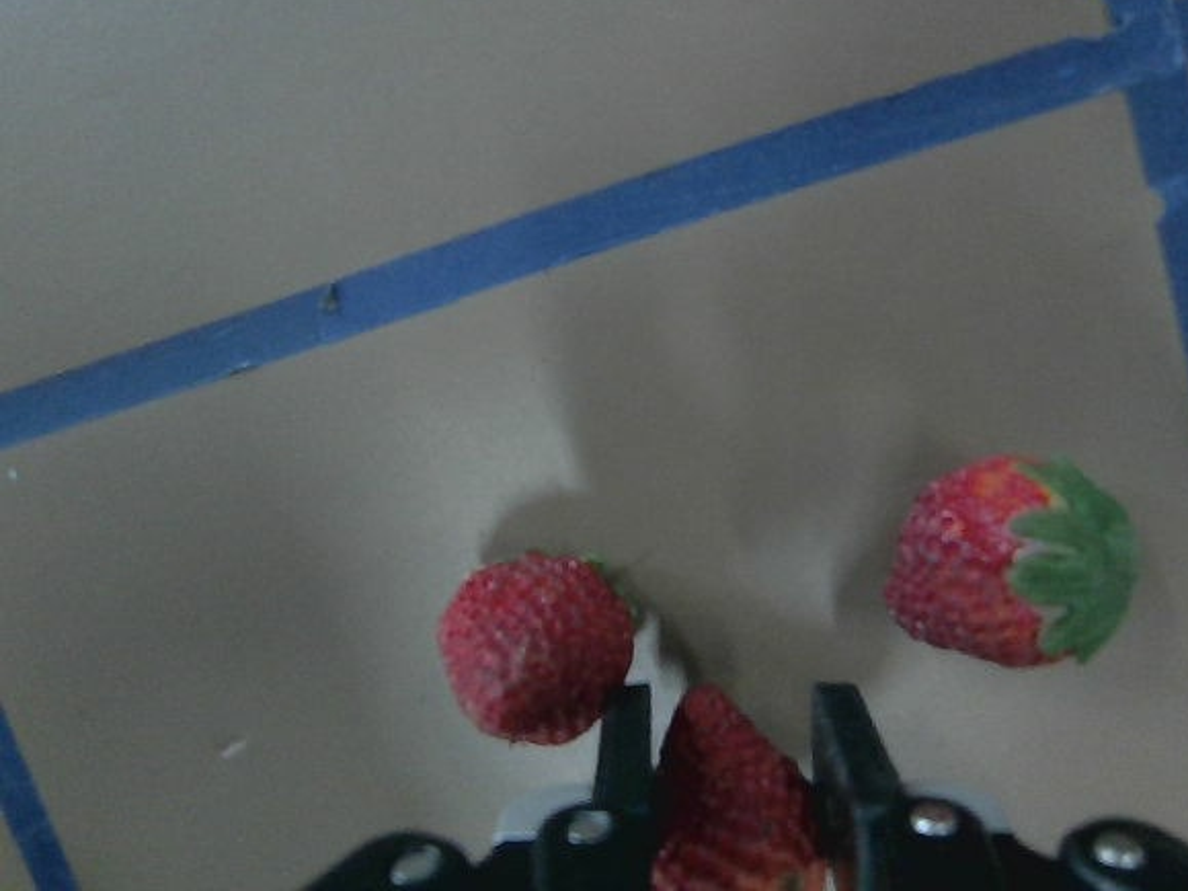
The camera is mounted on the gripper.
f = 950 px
camera-to-strawberry @ (1014,567) distance ... 13.3cm
the strawberry @ (1014,567) span across ... 3.3cm
